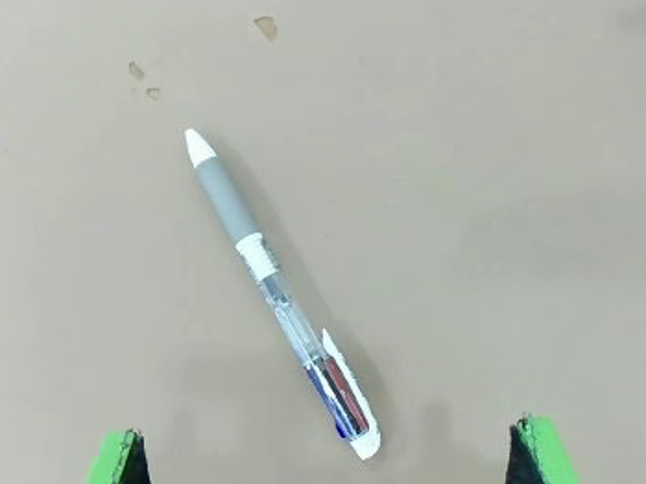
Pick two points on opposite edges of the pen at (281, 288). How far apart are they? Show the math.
Physical span ≈ 13.9 cm
Edge pixels: (192, 129), (373, 453)
Span in pixels = √((373 − 192)² + (453 − 129)²) = 371 px
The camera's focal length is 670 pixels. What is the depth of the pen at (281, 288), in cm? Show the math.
Distance from the camera = focal length × physical span / span in pixels = 670 × 13.9 / 371 = 25.1 cm
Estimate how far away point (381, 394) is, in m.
0.24
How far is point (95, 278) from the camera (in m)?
0.26
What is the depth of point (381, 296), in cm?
24.3
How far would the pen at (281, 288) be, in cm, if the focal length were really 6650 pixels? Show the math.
Distance from the camera = focal length × physical span / span in pixels = 6650 × 13.9 / 371 = 249.2 cm
